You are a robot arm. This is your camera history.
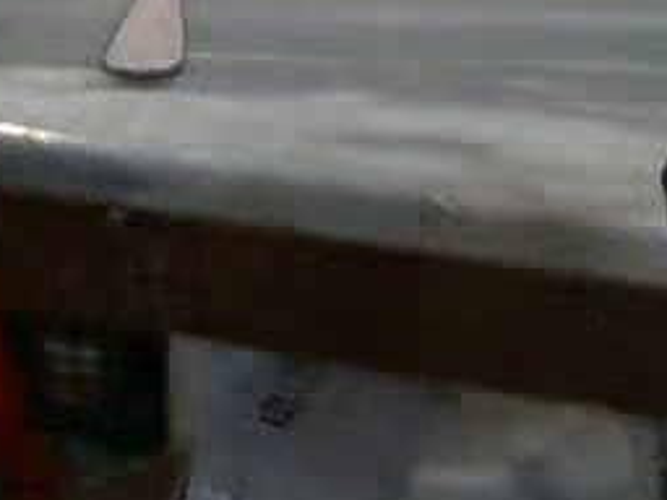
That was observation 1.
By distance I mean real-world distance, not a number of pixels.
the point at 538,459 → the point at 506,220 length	54.7 centimetres.
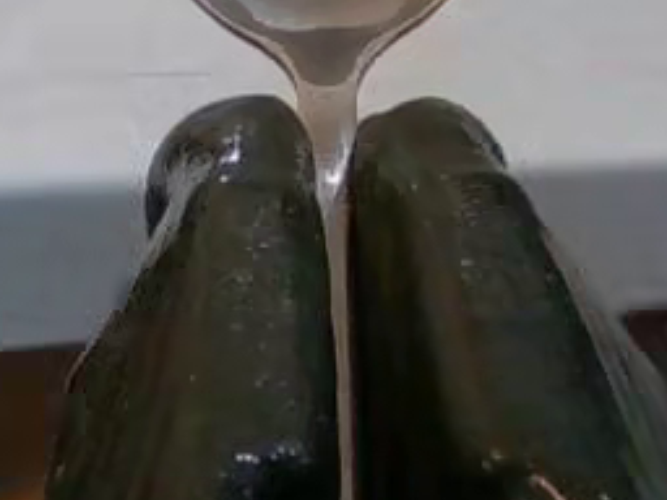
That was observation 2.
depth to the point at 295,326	6.6 centimetres.
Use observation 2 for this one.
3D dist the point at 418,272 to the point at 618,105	16.6 centimetres.
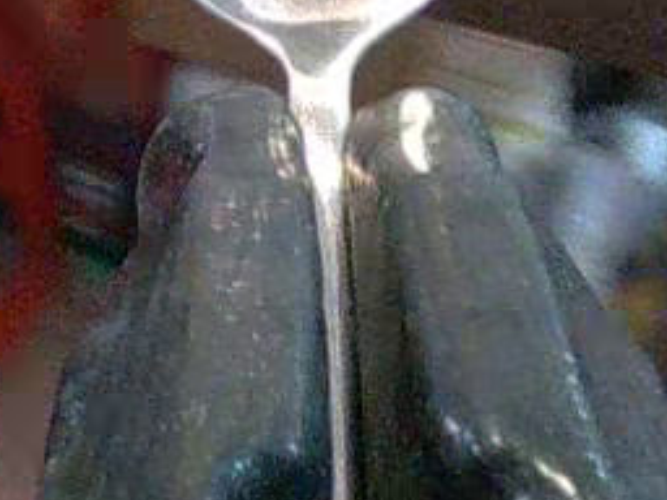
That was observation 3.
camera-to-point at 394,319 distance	7.2 centimetres.
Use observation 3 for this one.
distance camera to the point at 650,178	99.8 centimetres.
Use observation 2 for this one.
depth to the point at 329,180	10.5 centimetres.
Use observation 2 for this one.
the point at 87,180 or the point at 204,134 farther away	The point at 87,180.
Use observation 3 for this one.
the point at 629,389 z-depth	7.0 centimetres.
